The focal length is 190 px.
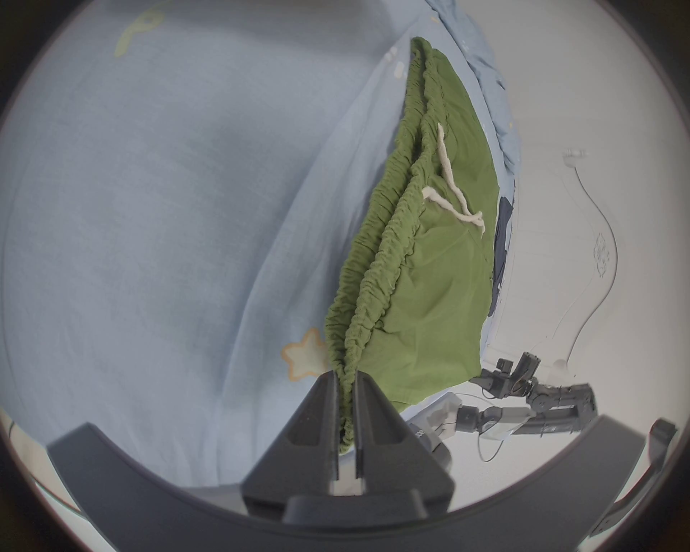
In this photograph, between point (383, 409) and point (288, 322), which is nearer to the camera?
point (383, 409)

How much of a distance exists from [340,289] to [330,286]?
10mm

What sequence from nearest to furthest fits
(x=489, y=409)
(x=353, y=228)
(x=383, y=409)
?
(x=383, y=409)
(x=353, y=228)
(x=489, y=409)

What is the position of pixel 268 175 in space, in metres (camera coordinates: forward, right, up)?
(0.075, -0.035, 0.046)

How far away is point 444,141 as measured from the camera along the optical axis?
13.7cm

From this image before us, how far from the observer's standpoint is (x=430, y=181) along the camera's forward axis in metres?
0.137

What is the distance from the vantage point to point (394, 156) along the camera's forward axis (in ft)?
0.371

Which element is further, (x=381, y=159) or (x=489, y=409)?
(x=489, y=409)

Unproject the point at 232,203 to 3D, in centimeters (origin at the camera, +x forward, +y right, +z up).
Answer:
(6.8, -4.7, 3.1)

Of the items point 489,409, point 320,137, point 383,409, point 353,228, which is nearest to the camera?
point 383,409

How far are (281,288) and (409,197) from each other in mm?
94

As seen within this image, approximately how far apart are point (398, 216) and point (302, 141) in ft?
0.224

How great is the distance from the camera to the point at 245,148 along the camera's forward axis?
0.065m

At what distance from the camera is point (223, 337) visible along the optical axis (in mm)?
74

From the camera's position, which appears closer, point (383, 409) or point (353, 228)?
point (383, 409)

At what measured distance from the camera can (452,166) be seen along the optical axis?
161 mm

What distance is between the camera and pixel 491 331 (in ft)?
2.609

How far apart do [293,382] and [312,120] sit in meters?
0.152

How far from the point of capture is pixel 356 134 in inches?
3.89

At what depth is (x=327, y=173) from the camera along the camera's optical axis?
0.306 ft

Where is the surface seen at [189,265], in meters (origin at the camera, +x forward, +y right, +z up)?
(0.062, -0.063, 0.004)

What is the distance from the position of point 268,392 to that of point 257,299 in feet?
0.191

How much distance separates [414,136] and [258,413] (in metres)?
0.222
